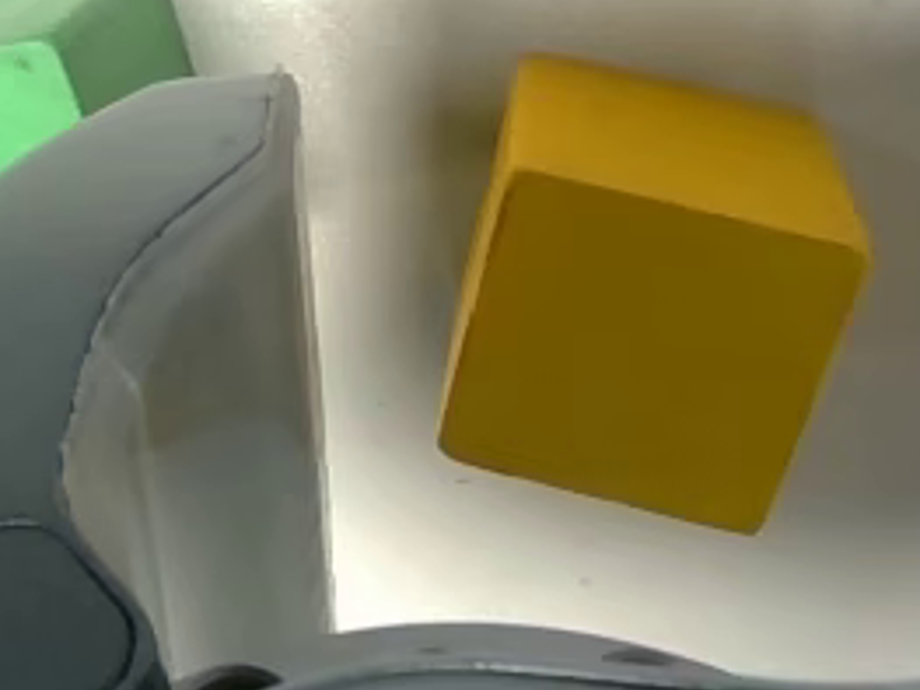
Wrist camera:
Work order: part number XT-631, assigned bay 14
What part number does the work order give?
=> XT-631
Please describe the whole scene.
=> A yellow block with rounded edges sits on a pale surface on the right side of the view. Grey gripper parts, one with a translucent section, take up the left side and the bottom edge. Part of a green object shows in the top left corner.
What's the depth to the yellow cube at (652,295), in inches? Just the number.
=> 6.0
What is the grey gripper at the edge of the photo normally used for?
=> Grasping and holding objects
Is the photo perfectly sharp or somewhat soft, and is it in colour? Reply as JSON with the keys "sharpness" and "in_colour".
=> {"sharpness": "somewhat soft", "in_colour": true}
